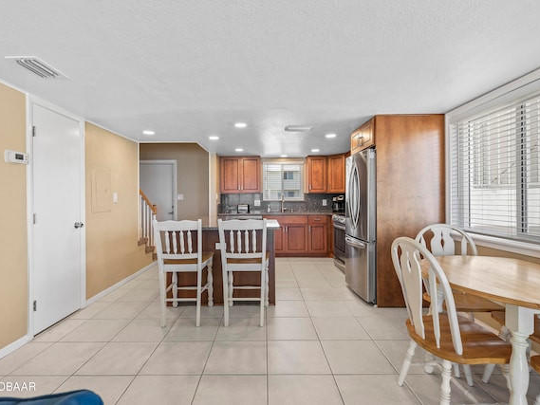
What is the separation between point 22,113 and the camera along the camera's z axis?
2387mm

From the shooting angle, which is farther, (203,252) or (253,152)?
(253,152)

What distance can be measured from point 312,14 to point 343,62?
59cm

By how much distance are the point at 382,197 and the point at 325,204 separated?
3.23m

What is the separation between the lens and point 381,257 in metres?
3.25

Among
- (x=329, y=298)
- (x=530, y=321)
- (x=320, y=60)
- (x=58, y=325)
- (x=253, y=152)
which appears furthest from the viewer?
(x=253, y=152)

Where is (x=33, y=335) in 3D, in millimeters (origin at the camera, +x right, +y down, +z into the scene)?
(-2172, 1221, 2475)

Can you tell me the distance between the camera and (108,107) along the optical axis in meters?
2.87

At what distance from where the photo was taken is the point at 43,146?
260cm

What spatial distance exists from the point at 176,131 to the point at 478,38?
11.3ft

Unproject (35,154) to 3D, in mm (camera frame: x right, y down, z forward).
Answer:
(-2181, -449, 2507)

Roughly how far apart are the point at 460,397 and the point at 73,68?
138 inches

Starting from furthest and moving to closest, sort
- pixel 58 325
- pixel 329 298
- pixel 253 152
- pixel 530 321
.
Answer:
pixel 253 152
pixel 329 298
pixel 58 325
pixel 530 321

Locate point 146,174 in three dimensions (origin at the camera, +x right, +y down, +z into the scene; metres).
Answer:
(-2.73, -0.60, 6.01)

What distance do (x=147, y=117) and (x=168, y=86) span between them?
40.2 inches

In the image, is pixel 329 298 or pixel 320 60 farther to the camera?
pixel 329 298

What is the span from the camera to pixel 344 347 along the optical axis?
2.35m

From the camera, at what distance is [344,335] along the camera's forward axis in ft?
8.41

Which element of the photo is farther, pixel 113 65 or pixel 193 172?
pixel 193 172

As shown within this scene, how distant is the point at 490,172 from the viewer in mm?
2774

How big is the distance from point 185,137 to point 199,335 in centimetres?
294

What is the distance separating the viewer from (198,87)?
241cm

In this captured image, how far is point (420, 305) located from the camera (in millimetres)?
1580
